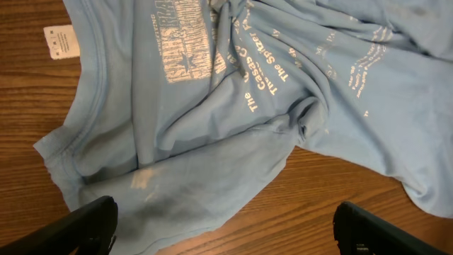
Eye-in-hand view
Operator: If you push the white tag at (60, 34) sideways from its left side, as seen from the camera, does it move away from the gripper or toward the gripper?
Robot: Toward the gripper
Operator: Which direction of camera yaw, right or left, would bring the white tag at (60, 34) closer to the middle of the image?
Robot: Left
